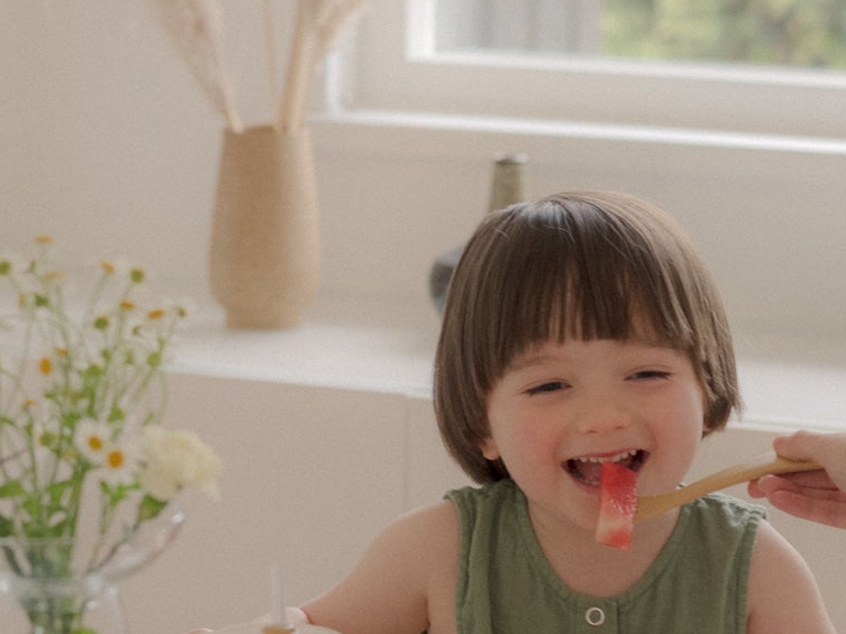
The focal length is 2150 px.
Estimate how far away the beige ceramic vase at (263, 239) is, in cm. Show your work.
Edges: (263, 124), (263, 329)
True size ≈ 26.2 cm
Apparent size = 329 − 124 = 205 px
Distance = focal length × true size ÷ apparent size = 2150 × 26.2 ÷ 205 = 274.8 cm
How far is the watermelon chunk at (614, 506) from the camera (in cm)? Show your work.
Edges: (621, 463), (614, 548)
True size ≈ 6.9 cm
Apparent size = √((621 − 614)² + (548 − 463)²) = 85 px
Distance = focal length × true size ÷ apparent size = 2150 × 6.9 ÷ 85 = 174.5 cm
